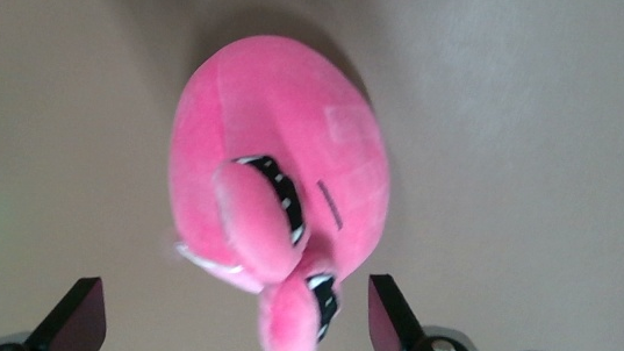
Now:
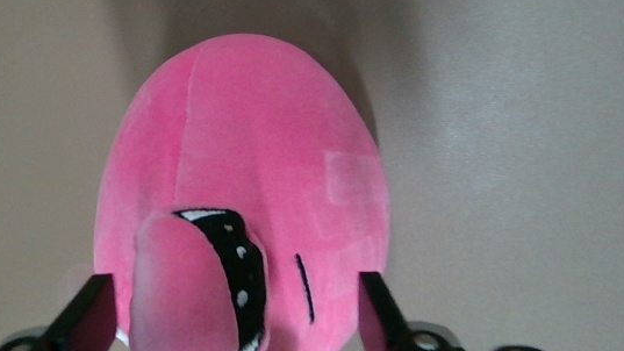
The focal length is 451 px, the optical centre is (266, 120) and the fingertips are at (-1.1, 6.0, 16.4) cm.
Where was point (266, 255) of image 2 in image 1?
[296, 182]
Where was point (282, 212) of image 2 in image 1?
[302, 154]
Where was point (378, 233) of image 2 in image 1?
[376, 159]
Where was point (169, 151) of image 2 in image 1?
[215, 131]
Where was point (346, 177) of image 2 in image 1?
[343, 123]
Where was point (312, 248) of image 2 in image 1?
[328, 175]
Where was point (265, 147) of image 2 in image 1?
[281, 112]
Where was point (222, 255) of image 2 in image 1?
[267, 179]
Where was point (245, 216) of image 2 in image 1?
[277, 160]
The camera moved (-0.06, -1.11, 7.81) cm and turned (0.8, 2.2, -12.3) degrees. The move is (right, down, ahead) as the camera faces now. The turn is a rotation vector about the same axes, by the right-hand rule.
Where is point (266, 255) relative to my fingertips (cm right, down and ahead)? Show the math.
Same point in image 1: (296, 182)
Lens distortion: small
Corrected for the turn = (296, 182) rotated by (-0.8, -2.2, 12.3) degrees = (264, 191)
Shift in y = 191 - 255 = -64 px
Pixels from centre = 191 - 120 = 71 px
Depth = (focal length * move down - pixels from centre * move ahead) / shift = (451 * (-1.11) - 71 * 7.81) / (-64) = (-500.61 - 554.51) / (-64) = -1055.12 / (-64) = 16.5 cm
Right of the camera = (x - centre x) * depth / focal length = (266 - 266) * 16.5 / 451 = 0.0 cm
Down from the camera = (y - centre y) * depth / focal length = (255 - 120) * 16.5 / 451 = 4.9 cm
Offset = (right, down, depth) - fingertips = (0.0, 4.9, 16.5) - (-1.1, 6.0, 16.4) = (1.1, -1.1, 0.1) cm
Is that point where the fingertips would close? yes
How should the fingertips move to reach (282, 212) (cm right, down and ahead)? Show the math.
Same point in image 1: (302, 154)
Lens distortion: small
Corrected for the turn = (302, 154) rotated by (-0.8, -2.2, 12.3) degrees = (276, 165)
Shift in y = 165 - 212 = -47 px
Pixels from centre = 165 - 120 = 45 px
Depth = (focal length * move down - pixels from centre * move ahead) / shift = (451 * (-1.11) - 45 * 7.81) / (-47) = (-500.61 - 351.45) / (-47) = -852.06 / (-47) = 18.1 cm
Right of the camera = (x - centre x) * depth / focal length = (282 - 266) * 18.1 / 451 = 0.6 cm
Down from the camera = (y - centre y) * depth / focal length = (212 - 120) * 18.1 / 451 = 3.7 cm
Offset = (right, down, depth) - fingertips = (0.6, 3.7, 18.1) - (-1.1, 6.0, 16.4) = (1.7, -2.3, 1.7) cm
Is that point where the fingertips would close? no
